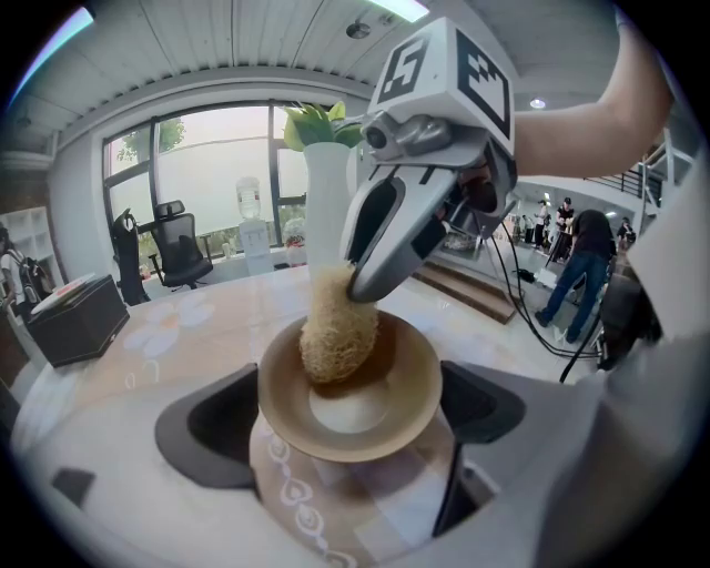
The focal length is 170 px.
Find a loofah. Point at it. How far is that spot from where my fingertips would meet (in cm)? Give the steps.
Where the fingertips would meet: pixel (363, 360), depth ≈ 11.0 cm
Loofah: pixel (336, 340), depth ≈ 12.7 cm
Forward = object depth − fingertip depth = 12.7 − 11.0 = 1.7 cm
Right of the fingertips ≈ -2.0 cm
Down from the fingertips ≈ -0.9 cm
Straight-line distance = √(forward² + right² + down²) = √(1.7² + (-2.0)² + (-0.9)²) = 2.8 cm
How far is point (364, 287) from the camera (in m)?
0.118
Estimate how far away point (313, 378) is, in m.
0.131
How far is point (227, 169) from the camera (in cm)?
165.0
